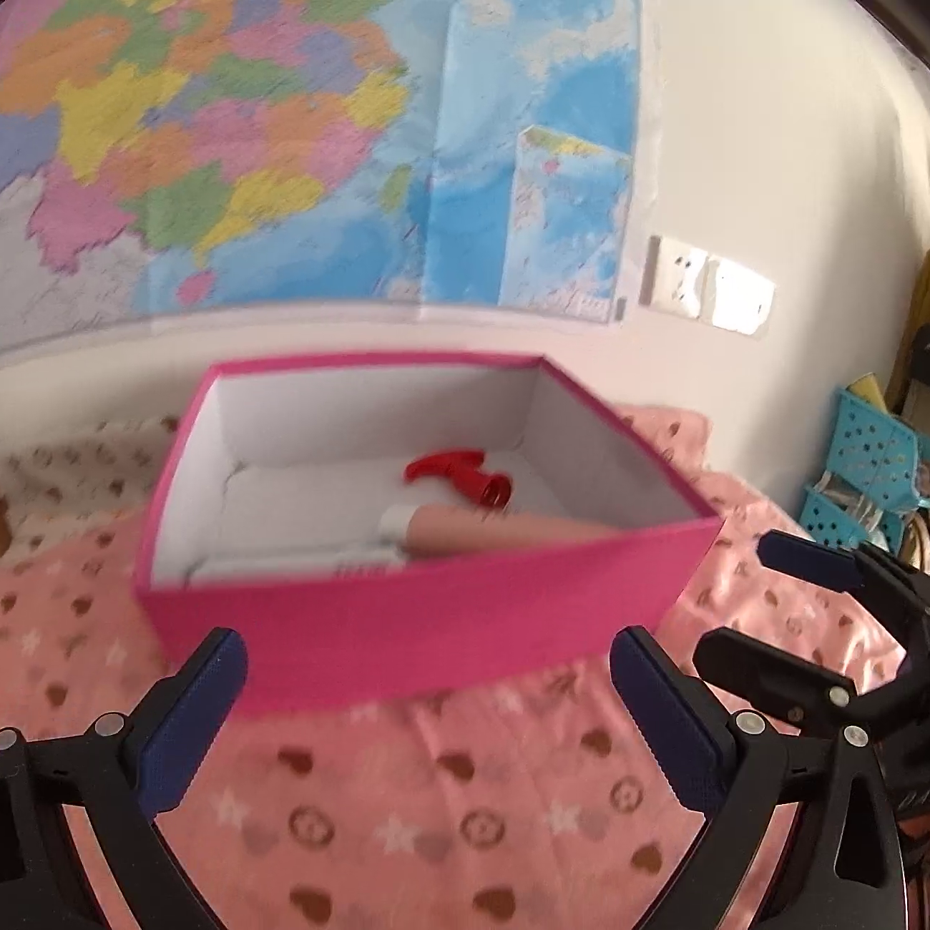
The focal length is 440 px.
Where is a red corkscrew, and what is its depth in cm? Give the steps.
Pixel: (456, 475)
Edges: (418, 458), (513, 489)
Span in pixels = √((513 − 418)² + (489 − 458)²) = 100 px
True span ≈ 8.6 cm
Distance from the camera = focal length × true span / span in pixels = 440 × 8.6 / 100 = 37.8 cm
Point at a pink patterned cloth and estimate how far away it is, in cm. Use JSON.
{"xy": [355, 808], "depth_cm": 16.8}
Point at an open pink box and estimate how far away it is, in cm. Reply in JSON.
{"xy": [399, 607], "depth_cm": 17.0}
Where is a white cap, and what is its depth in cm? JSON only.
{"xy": [398, 525], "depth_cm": 29.1}
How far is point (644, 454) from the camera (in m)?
0.269
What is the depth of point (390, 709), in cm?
21.6
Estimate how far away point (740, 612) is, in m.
0.278
